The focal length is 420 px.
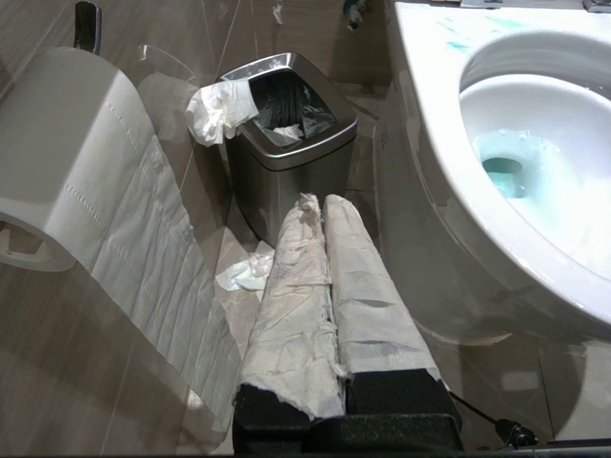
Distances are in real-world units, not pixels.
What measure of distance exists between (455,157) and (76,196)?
1.238 ft

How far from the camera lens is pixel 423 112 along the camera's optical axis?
0.488 m

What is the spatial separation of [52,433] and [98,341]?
89 millimetres

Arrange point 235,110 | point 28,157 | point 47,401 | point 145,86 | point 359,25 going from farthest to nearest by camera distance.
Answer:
1. point 359,25
2. point 235,110
3. point 145,86
4. point 47,401
5. point 28,157

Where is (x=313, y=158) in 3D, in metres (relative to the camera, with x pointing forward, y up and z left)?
(0.632, 0.107, -0.010)

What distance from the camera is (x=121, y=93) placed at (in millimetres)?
222

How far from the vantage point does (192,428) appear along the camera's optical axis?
27.04 inches

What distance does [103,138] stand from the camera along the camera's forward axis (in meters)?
0.210

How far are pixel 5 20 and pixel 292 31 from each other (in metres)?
0.880

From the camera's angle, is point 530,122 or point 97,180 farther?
point 530,122

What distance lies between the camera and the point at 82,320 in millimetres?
369

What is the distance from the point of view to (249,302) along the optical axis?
807 millimetres

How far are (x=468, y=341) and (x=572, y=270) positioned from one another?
1.272 feet

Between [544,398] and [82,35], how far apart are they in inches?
32.05

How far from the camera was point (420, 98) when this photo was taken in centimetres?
49.9

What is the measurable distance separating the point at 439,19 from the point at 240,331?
0.599 m

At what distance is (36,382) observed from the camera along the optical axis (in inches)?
12.27

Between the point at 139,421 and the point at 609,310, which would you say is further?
the point at 139,421

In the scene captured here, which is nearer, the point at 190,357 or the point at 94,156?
the point at 94,156

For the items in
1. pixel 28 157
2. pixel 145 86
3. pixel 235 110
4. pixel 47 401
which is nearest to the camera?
pixel 28 157

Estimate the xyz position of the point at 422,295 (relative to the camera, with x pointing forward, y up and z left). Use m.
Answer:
(0.671, -0.106, -0.185)

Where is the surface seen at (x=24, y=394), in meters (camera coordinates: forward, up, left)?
(0.299, -0.126, 0.214)

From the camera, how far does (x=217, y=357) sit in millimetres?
481
